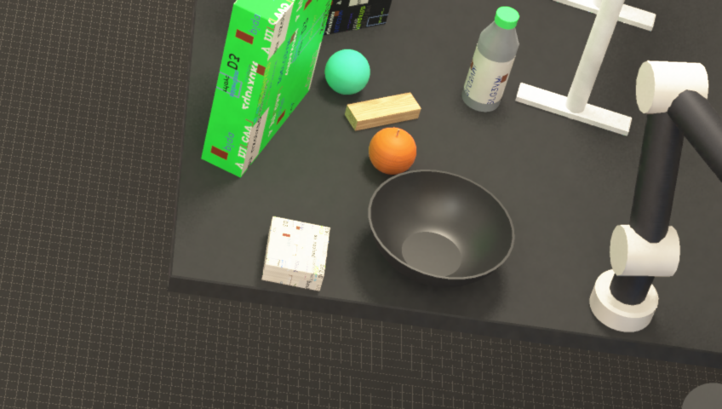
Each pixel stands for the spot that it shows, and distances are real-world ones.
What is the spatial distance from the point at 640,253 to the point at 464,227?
25.1 cm

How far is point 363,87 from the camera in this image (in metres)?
3.029

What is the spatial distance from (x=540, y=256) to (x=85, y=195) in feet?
4.028

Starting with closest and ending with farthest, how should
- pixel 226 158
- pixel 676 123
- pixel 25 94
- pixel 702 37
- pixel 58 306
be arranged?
1. pixel 676 123
2. pixel 226 158
3. pixel 702 37
4. pixel 58 306
5. pixel 25 94

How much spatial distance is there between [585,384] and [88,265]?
2.824ft

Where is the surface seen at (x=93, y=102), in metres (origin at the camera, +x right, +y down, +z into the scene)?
(-0.481, -0.183, 4.073)

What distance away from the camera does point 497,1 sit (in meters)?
3.252

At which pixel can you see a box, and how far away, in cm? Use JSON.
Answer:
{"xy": [295, 253], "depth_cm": 278.4}

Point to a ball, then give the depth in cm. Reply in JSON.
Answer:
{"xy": [347, 72], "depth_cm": 300.5}

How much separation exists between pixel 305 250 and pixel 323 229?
0.147 ft

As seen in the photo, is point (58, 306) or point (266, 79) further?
point (58, 306)

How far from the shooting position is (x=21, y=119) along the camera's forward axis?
13.146ft

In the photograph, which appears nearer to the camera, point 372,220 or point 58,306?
point 372,220

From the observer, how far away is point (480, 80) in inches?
119.83

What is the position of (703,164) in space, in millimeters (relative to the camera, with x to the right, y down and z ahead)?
(467, -55, 3095)

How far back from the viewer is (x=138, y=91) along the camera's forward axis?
162.07 inches

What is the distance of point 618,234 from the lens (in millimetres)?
2787

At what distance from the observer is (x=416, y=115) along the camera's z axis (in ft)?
9.969

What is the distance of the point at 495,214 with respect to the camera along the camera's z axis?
113.24 inches
